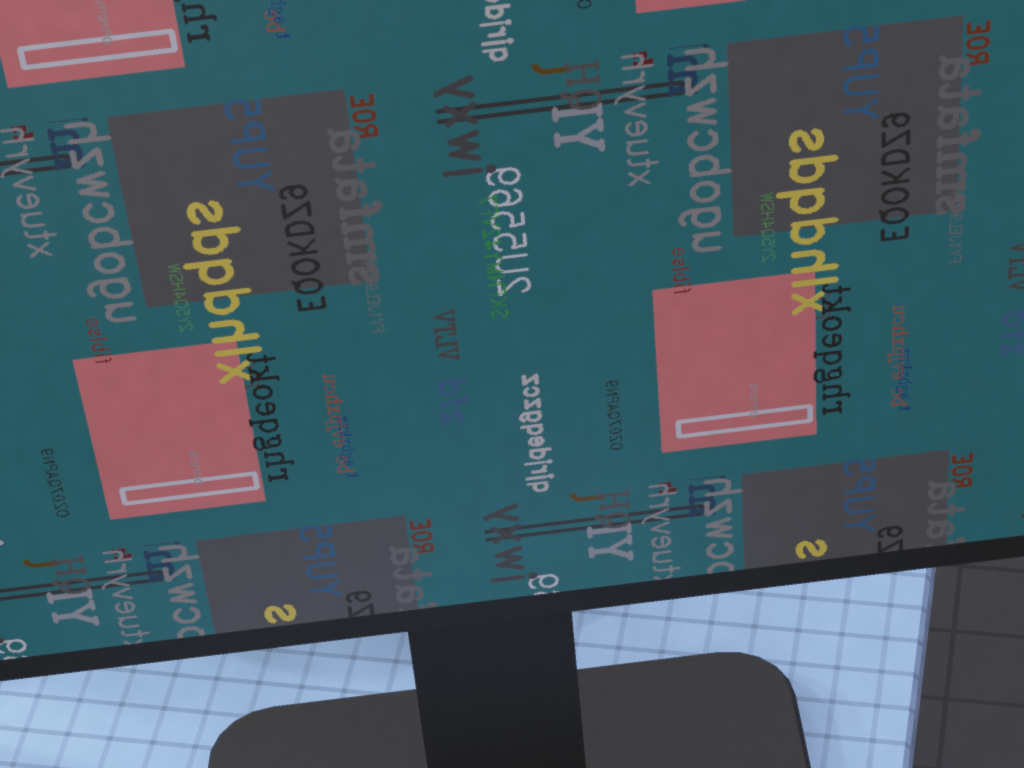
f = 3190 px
Operator: Work out how far point column 460, row 677 is from the camera's viewpoint.
Robot: About 1077 millimetres.
Operator: If you measured straight from point column 879, row 175 to point column 679, row 668 with a ruler, what would you get?
Robot: Estimated: 321 millimetres.
Operator: How far off is point column 28, row 370 from whoever took this picture?
Robot: Roughly 946 millimetres from the viewpoint.
Operator: What's the camera depth reading for point column 222, row 658?
Robot: Its depth is about 1229 millimetres.
